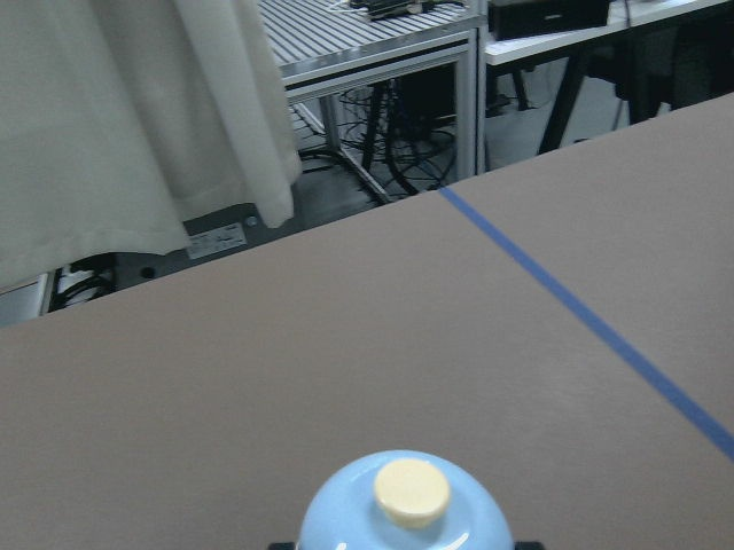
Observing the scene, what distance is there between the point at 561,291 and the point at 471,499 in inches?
8.19

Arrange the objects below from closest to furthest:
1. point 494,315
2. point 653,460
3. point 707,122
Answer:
point 653,460, point 494,315, point 707,122

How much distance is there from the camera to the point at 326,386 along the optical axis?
0.297 m

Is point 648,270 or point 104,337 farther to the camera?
point 104,337

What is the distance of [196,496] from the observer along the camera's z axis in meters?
0.256

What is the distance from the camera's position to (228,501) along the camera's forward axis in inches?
9.88

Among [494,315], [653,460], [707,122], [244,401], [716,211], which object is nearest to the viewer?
[653,460]

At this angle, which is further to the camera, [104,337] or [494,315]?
[104,337]

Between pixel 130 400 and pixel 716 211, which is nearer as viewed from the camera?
pixel 130 400

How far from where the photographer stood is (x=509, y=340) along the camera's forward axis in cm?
30.2

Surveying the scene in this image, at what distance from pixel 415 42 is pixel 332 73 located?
5.56 inches

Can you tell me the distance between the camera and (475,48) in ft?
2.811

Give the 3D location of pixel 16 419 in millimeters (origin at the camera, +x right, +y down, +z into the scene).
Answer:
(-209, 85, 316)

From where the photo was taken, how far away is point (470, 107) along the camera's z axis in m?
0.896

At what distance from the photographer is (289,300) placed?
36.3 centimetres

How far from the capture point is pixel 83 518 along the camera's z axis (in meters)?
0.257

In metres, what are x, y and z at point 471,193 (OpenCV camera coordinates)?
(0.087, -0.070, 0.439)

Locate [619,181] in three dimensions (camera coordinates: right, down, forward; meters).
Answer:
(0.196, -0.074, 0.412)

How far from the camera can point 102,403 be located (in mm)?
315

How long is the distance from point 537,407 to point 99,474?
8.91 inches

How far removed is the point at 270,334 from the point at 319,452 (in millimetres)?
98

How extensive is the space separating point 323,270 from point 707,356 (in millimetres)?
238

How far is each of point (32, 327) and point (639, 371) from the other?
401mm
